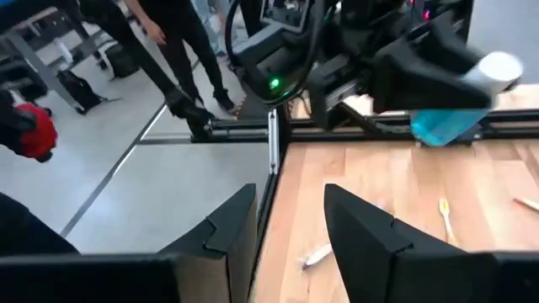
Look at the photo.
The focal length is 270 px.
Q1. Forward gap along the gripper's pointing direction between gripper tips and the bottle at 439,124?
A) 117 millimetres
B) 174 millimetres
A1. A)

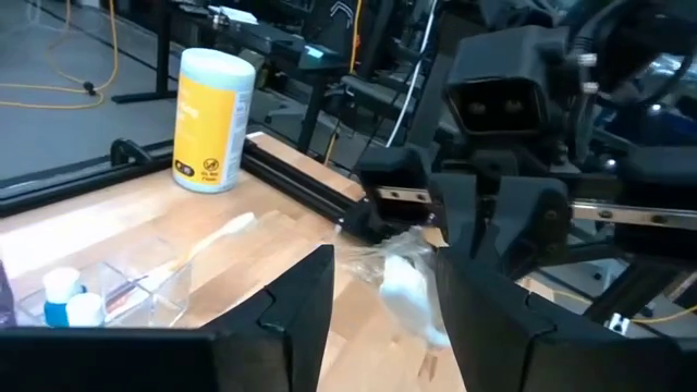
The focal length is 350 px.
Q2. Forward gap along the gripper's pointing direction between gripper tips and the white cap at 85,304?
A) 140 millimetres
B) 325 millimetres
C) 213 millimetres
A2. A)

